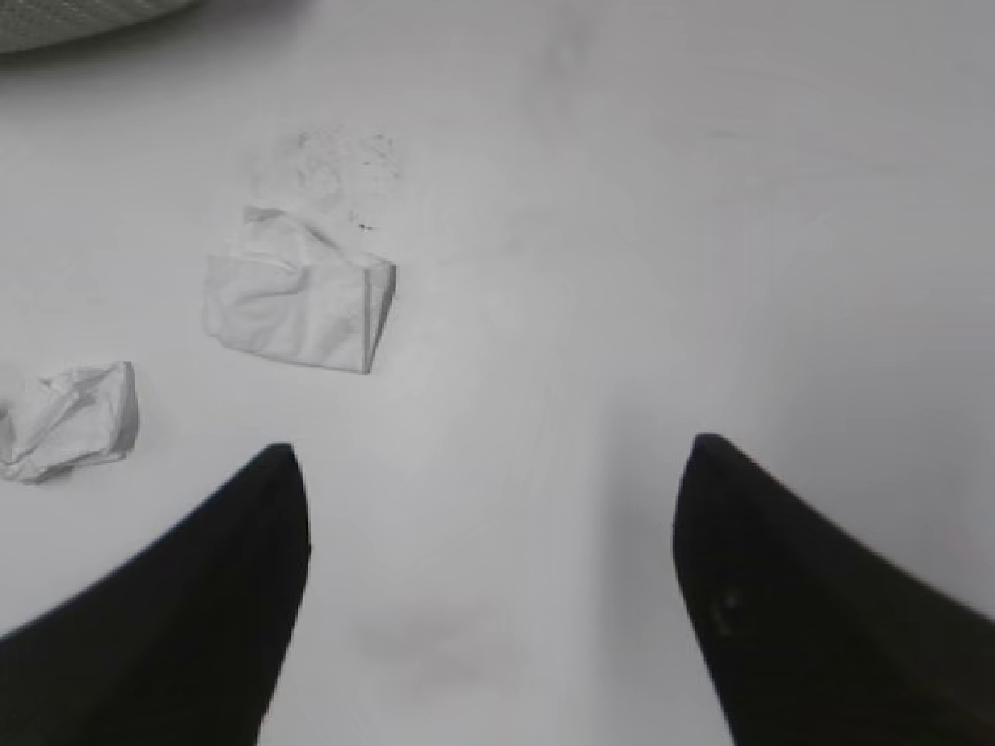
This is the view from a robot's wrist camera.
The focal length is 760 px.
the white tissue wad seen at column 291, row 299 L/R of the gripper = left
forward distance from the gripper tips along the tool axis to the white tissue wad seen at column 291, row 299 = 17 centimeters
